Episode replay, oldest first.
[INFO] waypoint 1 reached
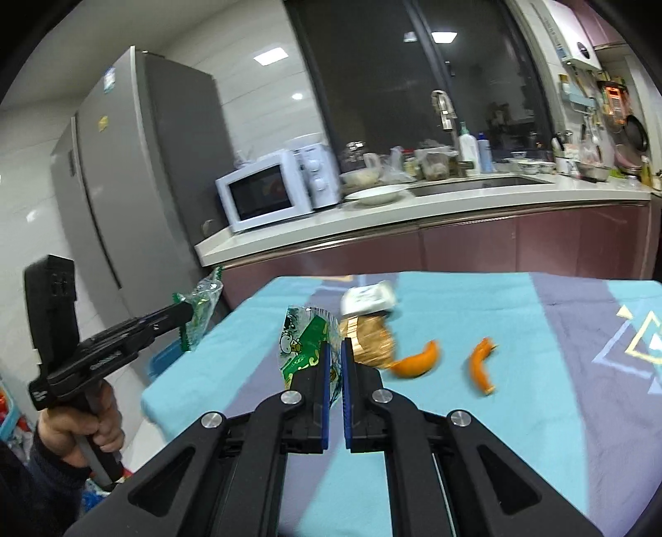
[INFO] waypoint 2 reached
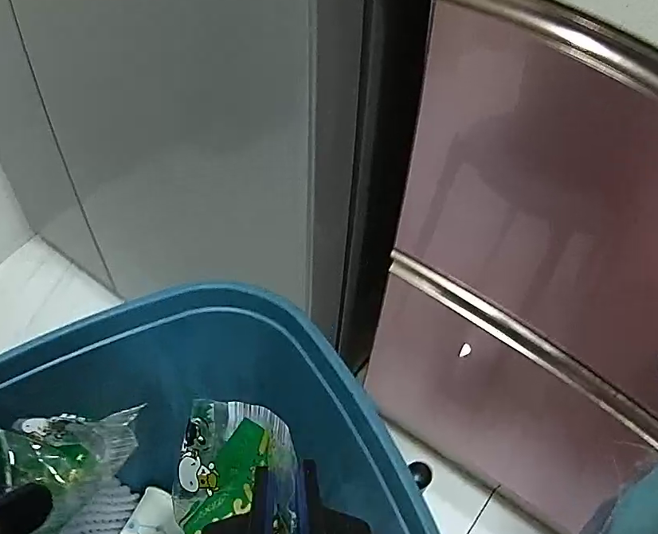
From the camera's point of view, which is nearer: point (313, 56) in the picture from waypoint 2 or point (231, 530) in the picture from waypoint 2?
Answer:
Point (231, 530) in the picture from waypoint 2.
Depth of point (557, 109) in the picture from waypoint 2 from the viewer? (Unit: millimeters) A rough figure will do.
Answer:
Approximately 338 millimetres.
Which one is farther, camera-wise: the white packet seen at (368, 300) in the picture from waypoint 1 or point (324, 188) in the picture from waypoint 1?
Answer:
Point (324, 188) in the picture from waypoint 1.
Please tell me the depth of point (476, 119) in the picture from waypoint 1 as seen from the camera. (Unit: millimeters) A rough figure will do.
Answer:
Approximately 1016 millimetres.
